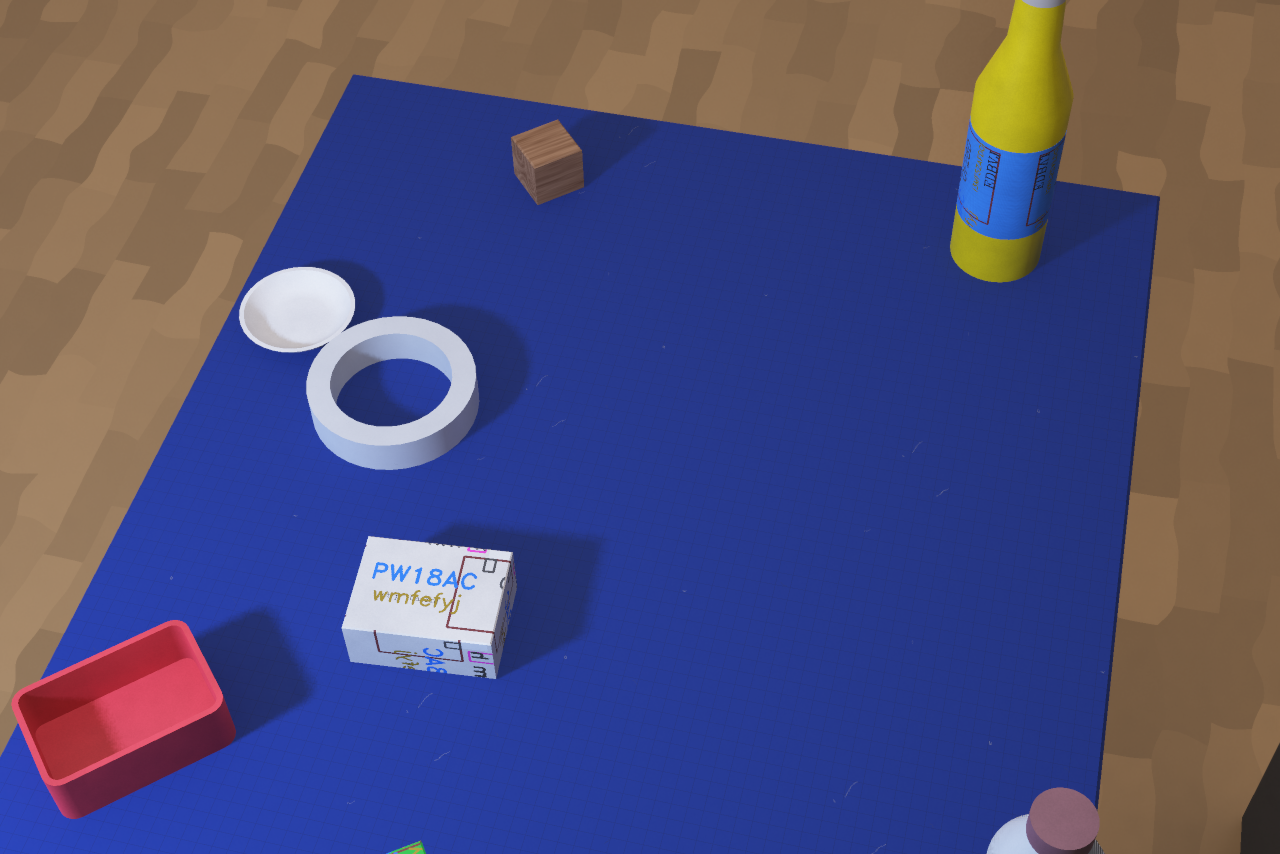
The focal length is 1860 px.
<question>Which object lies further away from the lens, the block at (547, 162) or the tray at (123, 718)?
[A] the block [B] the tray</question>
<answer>[A] the block</answer>
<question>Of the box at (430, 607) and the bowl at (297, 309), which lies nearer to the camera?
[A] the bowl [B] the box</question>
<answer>[B] the box</answer>
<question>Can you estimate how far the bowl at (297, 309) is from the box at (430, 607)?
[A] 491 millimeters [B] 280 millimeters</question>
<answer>[B] 280 millimeters</answer>
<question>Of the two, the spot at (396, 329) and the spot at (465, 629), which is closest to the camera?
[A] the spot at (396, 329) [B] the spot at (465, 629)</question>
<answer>[B] the spot at (465, 629)</answer>
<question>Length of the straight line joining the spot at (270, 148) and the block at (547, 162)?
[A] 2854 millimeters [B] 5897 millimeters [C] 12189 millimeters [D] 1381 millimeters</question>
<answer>[D] 1381 millimeters</answer>
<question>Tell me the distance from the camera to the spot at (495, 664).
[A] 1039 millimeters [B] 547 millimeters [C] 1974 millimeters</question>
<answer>[A] 1039 millimeters</answer>
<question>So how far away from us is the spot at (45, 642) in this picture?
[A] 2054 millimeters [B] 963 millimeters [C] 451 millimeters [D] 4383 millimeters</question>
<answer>[A] 2054 millimeters</answer>
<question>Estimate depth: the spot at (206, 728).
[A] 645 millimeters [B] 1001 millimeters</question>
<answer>[B] 1001 millimeters</answer>
